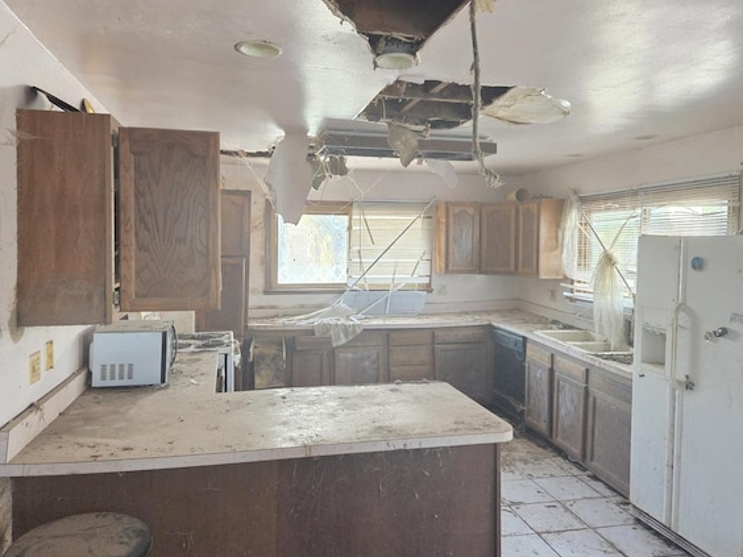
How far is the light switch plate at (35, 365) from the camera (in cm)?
179.2
